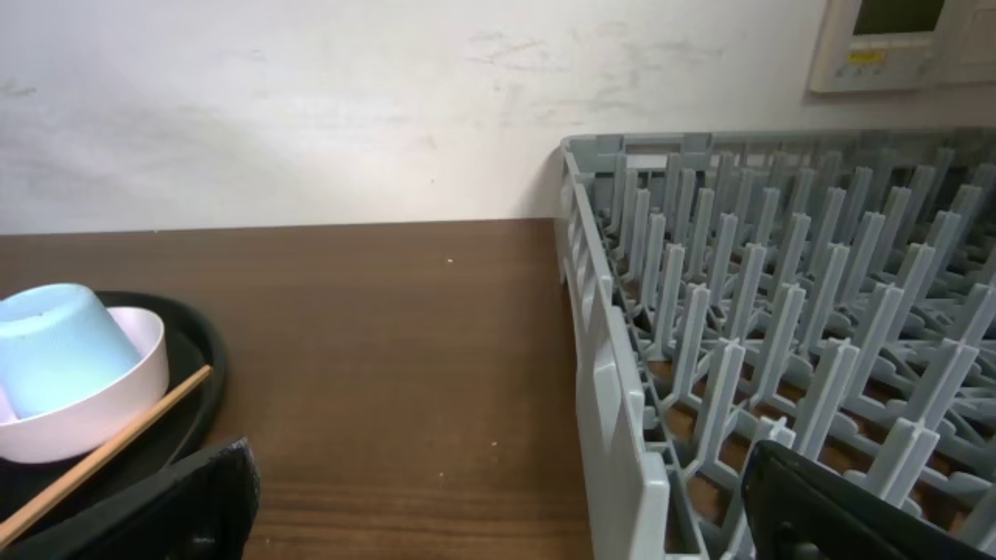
If you were aiming the camera, would you swing it left or right to put the cup dead centre?
left

To reach the cup from the image centre, should the gripper move towards or away from the image's left edge?
towards

